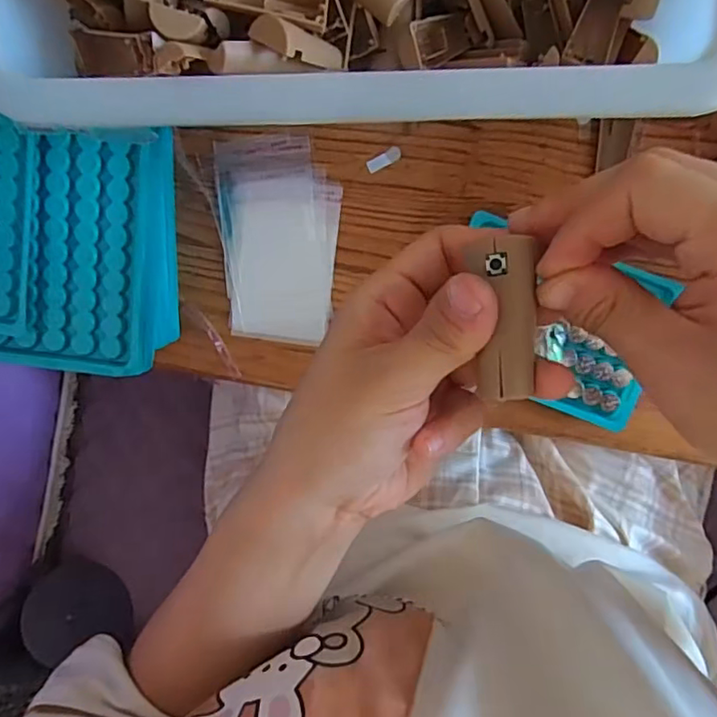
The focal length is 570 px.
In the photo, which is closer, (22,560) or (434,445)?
(434,445)

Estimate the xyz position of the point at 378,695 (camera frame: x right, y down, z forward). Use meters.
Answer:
(0.008, 0.130, 0.222)

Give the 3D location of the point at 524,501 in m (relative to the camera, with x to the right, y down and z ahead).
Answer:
(0.104, 0.090, 0.360)

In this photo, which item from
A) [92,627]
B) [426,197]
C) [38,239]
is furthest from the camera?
[92,627]

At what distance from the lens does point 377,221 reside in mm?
358

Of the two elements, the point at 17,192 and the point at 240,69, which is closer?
the point at 240,69

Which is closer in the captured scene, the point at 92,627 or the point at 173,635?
the point at 173,635

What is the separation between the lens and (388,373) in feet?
0.58

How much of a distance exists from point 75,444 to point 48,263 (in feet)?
0.81

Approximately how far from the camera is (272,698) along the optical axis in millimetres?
219

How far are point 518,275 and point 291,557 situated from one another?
0.442 ft

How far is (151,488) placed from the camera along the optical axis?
1.597 ft

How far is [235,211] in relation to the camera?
0.35 meters

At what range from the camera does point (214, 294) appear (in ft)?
1.22

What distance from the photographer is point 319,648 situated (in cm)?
24.0

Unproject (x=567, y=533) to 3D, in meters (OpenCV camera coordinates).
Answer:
(0.127, 0.106, 0.349)

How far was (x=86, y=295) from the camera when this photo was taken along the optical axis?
29.8 centimetres

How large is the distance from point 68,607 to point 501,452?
368mm

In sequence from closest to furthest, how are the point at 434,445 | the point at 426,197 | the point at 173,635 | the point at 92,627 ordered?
1. the point at 434,445
2. the point at 173,635
3. the point at 426,197
4. the point at 92,627

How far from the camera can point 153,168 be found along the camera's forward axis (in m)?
0.29

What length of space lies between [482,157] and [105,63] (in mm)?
208

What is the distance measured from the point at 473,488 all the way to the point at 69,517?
36.2cm

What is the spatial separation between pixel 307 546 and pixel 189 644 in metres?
0.09
